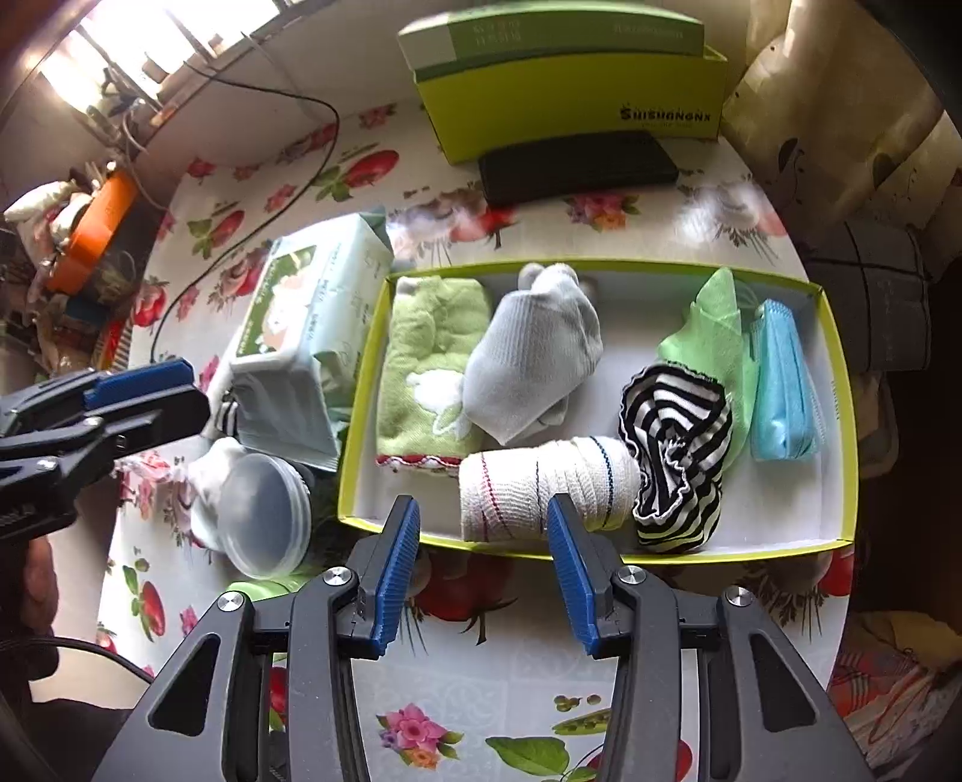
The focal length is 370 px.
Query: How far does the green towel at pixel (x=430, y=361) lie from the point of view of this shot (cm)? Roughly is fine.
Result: 19 centimetres
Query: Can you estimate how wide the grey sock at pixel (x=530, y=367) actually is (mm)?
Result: 52 millimetres
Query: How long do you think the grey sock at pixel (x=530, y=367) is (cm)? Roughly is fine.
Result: 8 centimetres
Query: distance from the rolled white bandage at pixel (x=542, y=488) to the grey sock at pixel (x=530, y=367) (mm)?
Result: 53 millimetres
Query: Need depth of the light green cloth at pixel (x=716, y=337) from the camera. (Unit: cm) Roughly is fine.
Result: 16 centimetres
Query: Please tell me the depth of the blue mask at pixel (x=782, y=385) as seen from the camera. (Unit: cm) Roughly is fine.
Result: 14 centimetres
